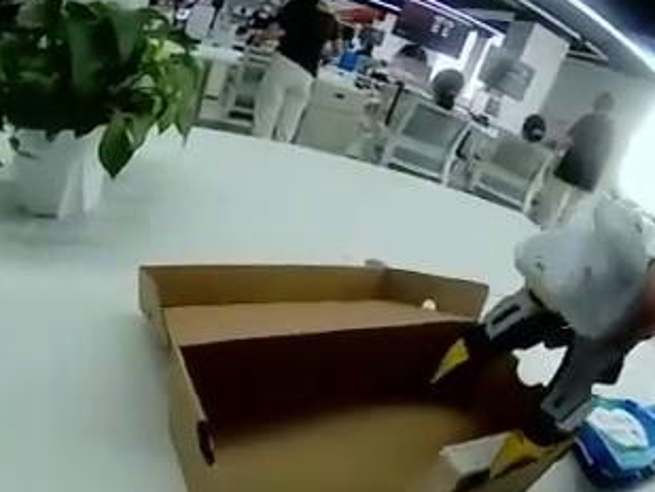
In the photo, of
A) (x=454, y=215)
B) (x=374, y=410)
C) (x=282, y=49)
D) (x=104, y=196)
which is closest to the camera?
(x=374, y=410)

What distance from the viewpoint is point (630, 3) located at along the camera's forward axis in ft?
11.081

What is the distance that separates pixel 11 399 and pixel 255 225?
1.417 ft

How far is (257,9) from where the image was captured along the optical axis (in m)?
5.608

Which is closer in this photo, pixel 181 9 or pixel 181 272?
pixel 181 272

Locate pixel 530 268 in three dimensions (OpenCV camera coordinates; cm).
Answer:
(12.6, 1.1, 25.8)

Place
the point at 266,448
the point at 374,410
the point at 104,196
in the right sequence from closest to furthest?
the point at 266,448 < the point at 374,410 < the point at 104,196

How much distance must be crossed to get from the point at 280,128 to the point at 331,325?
2655 mm

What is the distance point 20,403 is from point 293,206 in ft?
1.813

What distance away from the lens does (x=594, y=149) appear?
9.776ft

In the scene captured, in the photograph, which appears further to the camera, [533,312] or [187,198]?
[187,198]

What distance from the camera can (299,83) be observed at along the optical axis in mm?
2693

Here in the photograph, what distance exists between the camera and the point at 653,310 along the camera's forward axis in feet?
0.793

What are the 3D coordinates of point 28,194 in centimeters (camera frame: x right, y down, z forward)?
(-40.0, -8.9, 50.1)

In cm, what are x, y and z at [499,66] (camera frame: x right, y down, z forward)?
(135.4, -154.5, 331.0)

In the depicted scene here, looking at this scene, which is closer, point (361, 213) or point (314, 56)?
point (361, 213)

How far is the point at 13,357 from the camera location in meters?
0.314

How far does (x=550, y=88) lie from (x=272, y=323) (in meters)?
6.088

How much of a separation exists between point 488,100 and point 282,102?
6.002 feet

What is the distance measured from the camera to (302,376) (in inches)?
13.24

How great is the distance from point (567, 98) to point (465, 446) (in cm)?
614.2

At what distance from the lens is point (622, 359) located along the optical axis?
250 mm

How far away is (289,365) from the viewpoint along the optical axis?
0.325m
